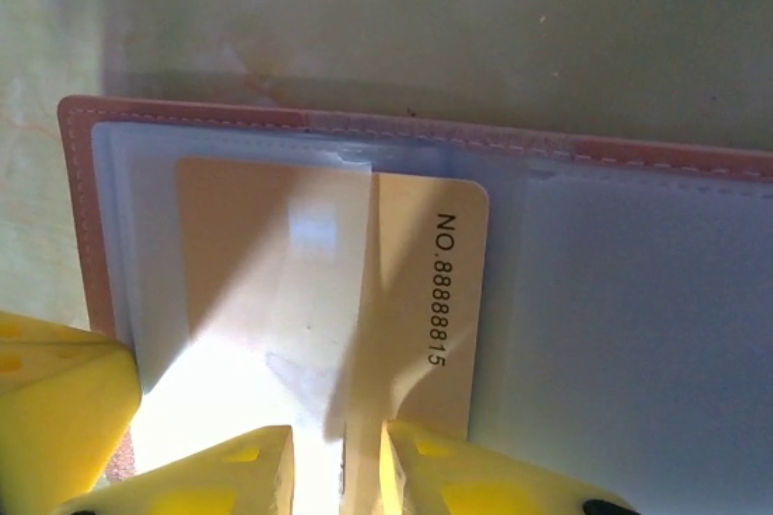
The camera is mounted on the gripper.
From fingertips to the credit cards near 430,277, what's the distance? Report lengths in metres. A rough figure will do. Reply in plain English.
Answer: 0.03 m away.
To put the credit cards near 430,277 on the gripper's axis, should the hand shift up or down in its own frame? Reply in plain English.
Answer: The gripper should go up.
